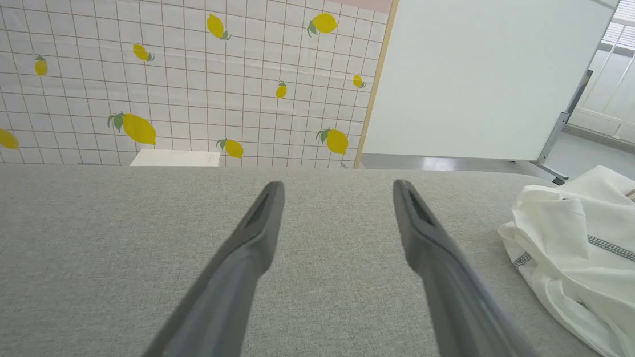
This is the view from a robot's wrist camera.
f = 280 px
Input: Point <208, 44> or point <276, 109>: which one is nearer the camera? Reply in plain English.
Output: Going with point <208, 44>.
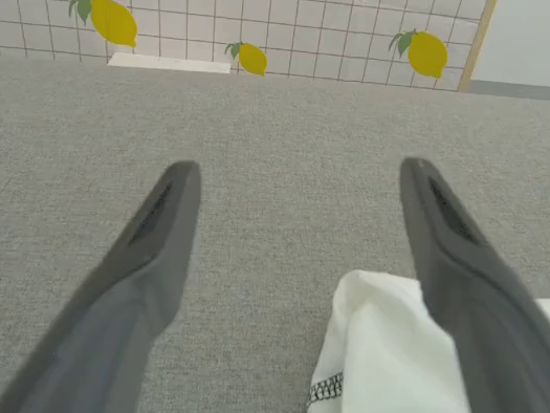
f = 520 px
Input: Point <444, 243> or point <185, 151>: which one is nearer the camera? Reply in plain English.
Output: Going with point <444, 243>.
